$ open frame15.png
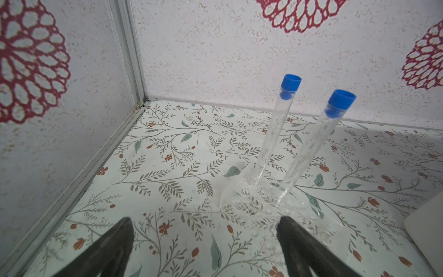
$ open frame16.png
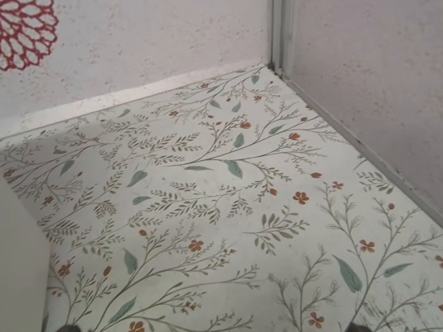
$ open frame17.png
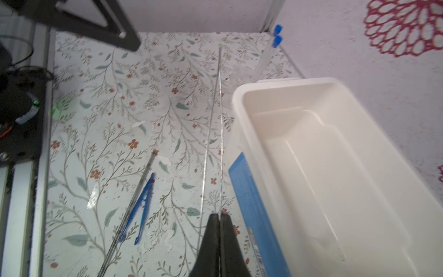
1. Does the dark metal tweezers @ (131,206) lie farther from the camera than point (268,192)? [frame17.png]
Yes.
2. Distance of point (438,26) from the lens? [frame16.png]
29.5 cm.
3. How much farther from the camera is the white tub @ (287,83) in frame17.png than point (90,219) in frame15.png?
4.0 cm.
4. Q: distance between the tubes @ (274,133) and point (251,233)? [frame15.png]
12.2 cm.
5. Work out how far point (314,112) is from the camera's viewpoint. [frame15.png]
45.9 cm.
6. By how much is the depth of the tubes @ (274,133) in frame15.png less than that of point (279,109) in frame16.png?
25.9 cm.
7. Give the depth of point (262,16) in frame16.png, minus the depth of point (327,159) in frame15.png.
25.3 cm.
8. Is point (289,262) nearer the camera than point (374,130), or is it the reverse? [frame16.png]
Point (289,262).
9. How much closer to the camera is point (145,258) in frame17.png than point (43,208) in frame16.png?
10.1 cm.
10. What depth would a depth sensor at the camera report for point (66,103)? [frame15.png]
26.5 cm.
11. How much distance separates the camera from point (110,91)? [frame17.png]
35.9 cm.
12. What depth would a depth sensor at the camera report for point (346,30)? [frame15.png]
34.1 cm.
